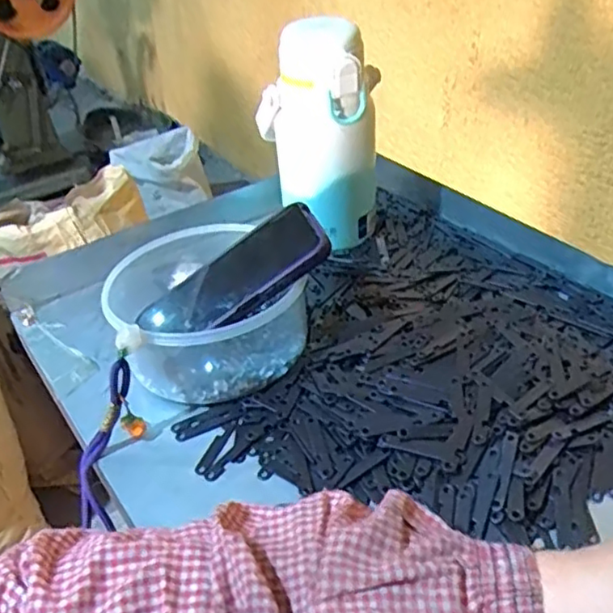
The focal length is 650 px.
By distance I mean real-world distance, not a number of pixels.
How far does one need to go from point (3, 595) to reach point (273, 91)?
429 millimetres

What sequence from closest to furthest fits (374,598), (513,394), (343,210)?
1. (374,598)
2. (513,394)
3. (343,210)

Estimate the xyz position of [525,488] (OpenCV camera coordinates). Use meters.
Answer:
(0.126, 0.104, 0.374)

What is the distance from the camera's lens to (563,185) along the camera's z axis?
1405mm

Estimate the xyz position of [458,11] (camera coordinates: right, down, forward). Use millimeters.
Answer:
(344, -664, 1467)

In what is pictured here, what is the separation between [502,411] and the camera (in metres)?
0.41

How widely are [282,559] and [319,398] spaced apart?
0.17 m

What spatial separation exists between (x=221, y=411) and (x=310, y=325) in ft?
0.35

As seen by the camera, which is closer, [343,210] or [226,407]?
[226,407]

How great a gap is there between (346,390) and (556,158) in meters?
1.15

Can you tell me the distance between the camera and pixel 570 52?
4.177 ft

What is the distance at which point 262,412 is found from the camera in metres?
0.45

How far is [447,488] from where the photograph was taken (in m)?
0.38

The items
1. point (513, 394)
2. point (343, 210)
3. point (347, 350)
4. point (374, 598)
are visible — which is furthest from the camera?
point (343, 210)

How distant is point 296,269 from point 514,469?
0.624 feet

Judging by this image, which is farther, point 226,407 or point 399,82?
point 399,82

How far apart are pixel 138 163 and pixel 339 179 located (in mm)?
1724

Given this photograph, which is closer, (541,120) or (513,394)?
(513,394)

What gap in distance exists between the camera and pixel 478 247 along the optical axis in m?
0.60

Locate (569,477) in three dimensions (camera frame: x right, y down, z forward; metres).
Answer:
(0.156, 0.101, 0.386)

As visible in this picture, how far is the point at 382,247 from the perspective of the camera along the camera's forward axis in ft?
2.04

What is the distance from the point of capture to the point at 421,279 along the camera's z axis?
22.24 inches

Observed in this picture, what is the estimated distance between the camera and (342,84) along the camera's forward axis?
0.53 m
